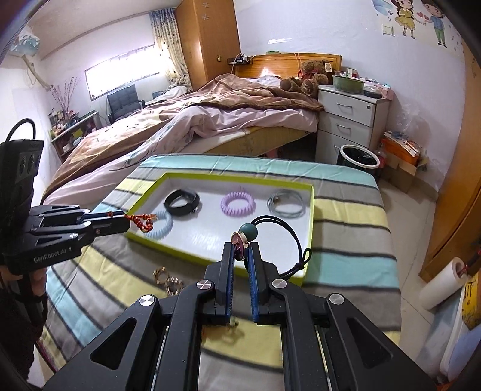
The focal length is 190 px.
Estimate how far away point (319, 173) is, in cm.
33.5
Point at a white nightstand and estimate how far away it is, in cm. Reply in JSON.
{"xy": [351, 118], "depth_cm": 86.3}
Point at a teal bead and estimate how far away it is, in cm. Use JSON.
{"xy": [249, 230], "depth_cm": 13.0}
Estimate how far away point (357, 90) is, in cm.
75.8
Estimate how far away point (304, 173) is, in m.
0.341
